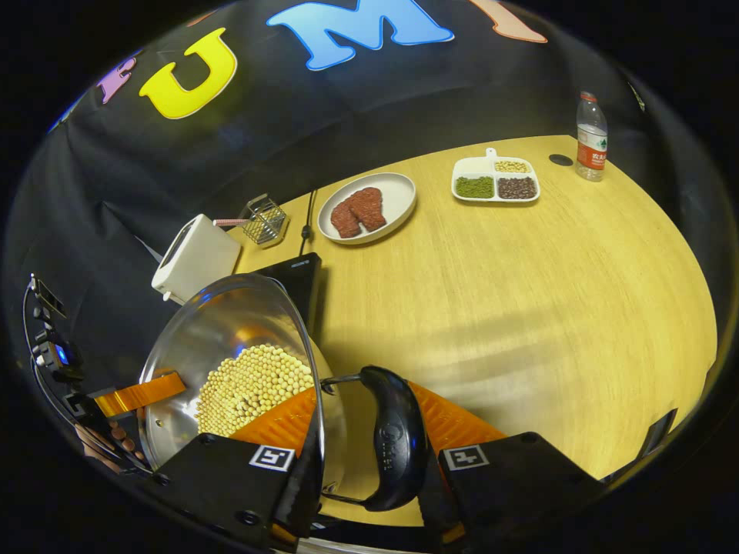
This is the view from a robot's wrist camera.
By my estimate, the point at (212, 358) is 215 mm from the camera.
The distance from the camera to the point at (396, 121) is 486 mm.
Seen from the camera, the point at (219, 269) lies at a depth of 524 mm.
By my estimate, the point at (252, 135) is 489 mm from the camera.
